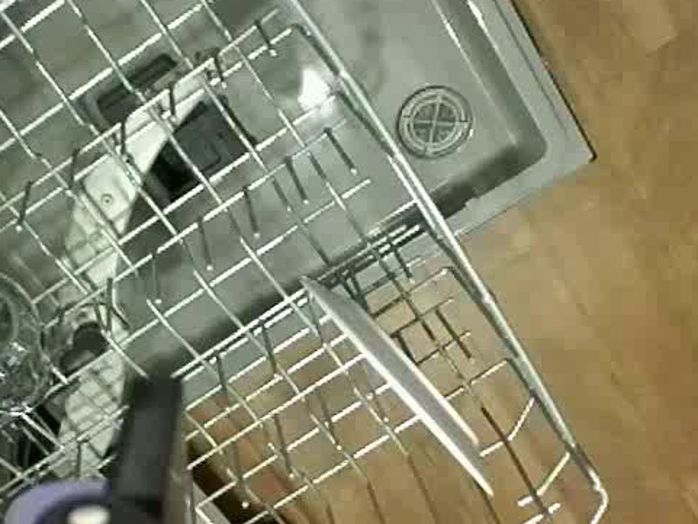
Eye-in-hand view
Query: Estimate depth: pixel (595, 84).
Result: About 143.1 cm from the camera.
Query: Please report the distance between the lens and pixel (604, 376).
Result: Maybe 162.0 cm.
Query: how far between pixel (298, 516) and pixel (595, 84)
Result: They're about 75.5 cm apart.
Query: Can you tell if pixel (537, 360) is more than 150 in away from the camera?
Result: Nope
